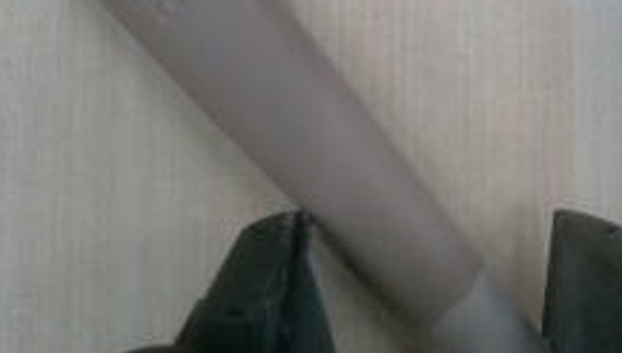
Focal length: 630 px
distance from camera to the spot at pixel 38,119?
4.6 in

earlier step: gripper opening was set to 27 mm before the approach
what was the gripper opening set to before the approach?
27 mm

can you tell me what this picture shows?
a close-up of a long, smooth brownish-grey object with a lighter grey end, lying diagonally on a pale wood-grain surface near dark gripper fingers.

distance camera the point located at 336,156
3.4 in

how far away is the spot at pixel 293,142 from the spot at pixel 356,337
1.8 in

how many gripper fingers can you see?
two

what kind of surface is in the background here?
a pale, wood-grain surface

